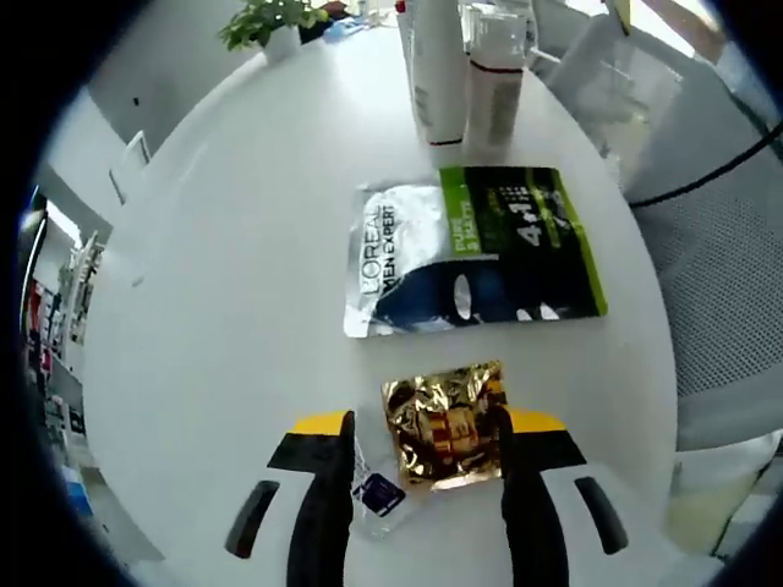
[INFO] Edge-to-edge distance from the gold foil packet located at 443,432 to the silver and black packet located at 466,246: 19 millimeters
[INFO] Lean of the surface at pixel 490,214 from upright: 90°
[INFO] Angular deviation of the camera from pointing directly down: 23°
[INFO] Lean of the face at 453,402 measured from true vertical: 85°
